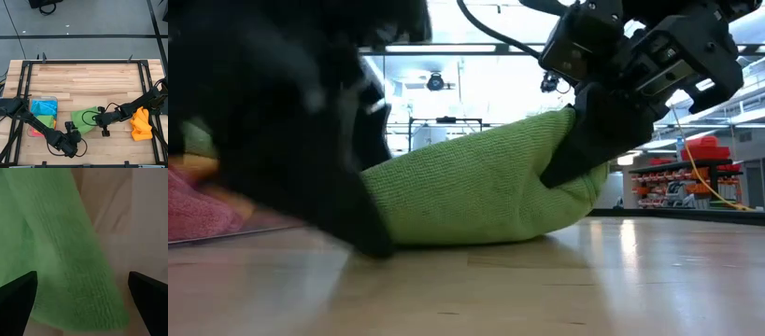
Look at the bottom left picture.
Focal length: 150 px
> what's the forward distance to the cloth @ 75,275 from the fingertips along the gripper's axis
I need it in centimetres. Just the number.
1.7
